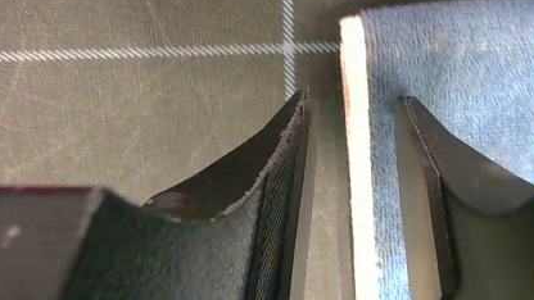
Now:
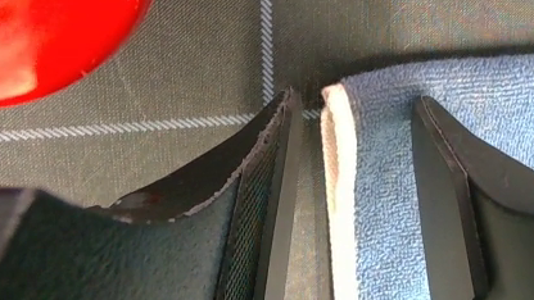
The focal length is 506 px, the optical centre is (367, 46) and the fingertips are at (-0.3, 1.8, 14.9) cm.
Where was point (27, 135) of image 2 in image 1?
[62, 55]
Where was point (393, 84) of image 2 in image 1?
[413, 23]
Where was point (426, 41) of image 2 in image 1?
out of view
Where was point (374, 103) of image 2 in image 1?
[392, 41]
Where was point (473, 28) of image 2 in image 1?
out of view
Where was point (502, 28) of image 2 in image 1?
out of view
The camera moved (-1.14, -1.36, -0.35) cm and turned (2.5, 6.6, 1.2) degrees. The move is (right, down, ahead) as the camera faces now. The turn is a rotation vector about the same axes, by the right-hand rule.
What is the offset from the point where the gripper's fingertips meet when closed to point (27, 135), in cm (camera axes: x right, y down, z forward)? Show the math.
Same point in image 1: (62, 55)
Lens distortion: small
With the camera's turn undone = (62, 55) rotated by (-2.5, -6.6, -1.2) degrees = (-24, 86)
Disparity in x = -24 − 27 = -51 px
Pixels from centre = -24 − 367 = -391 px
Depth = (focal length × move right − pixels from centre × move ahead) ÷ disparity = (506 × (-1.14) − (-391) × (-0.35)) ÷ (-51) = (-576.84 − 136.85) ÷ (-51) = -713.69 ÷ (-51) = 14.0 cm
Right of the camera = (x − centre x) × depth ÷ focal length = (27 − 367) × 14.0 ÷ 506 = -9.4 cm
Down from the camera = (y − centre y) × depth ÷ focal length = (135 − 46) × 14.0 ÷ 506 = 2.5 cm
From the fingertips = (right, down, depth) − fingertips = (-9.4, 2.5, 14.0) − (-0.3, 1.8, 14.9) = (-9.1, 0.7, -0.9) cm
Would the fingertips close on that exact spot? no
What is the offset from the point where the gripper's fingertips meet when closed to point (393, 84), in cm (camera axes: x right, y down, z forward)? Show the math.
Same point in image 1: (413, 23)
Lens distortion: small
With the camera's turn undone = (413, 23) rotated by (-2.5, -6.6, -1.2) degrees = (354, 45)
Disparity in x = 354 − 393 = -39 px
Pixels from centre = 354 − 367 = -13 px
Depth = (focal length × move right − pixels from centre × move ahead) ÷ disparity = (506 × (-1.14) − (-13) × (-0.35)) ÷ (-39) = (-576.84 − 4.55) ÷ (-39) = -581.39 ÷ (-39) = 14.9 cm
Right of the camera = (x − centre x) × depth ÷ focal length = (393 − 367) × 14.9 ÷ 506 = 0.8 cm
Down from the camera = (y − centre y) × depth ÷ focal length = (84 − 46) × 14.9 ÷ 506 = 1.1 cm
From the fingertips = (right, down, depth) − fingertips = (0.8, 1.1, 14.9) − (-0.3, 1.8, 14.9) = (1.1, -0.7, 0.0) cm
Would the fingertips close on that exact spot? yes
